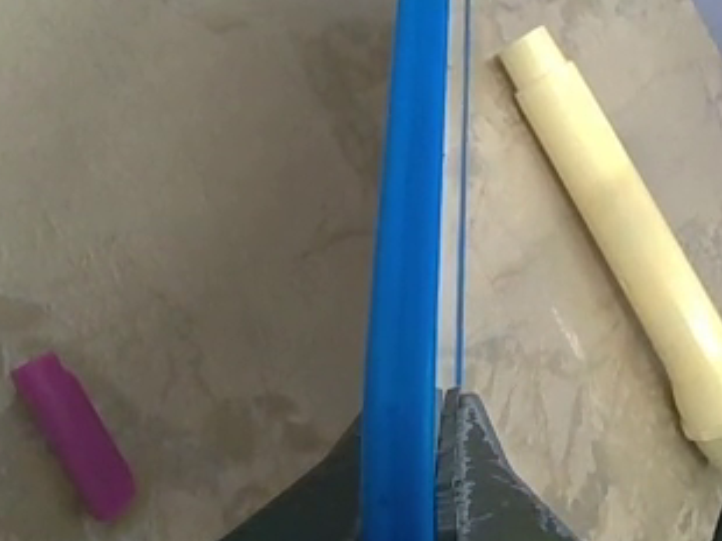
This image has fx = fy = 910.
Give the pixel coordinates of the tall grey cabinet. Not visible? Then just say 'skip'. skip
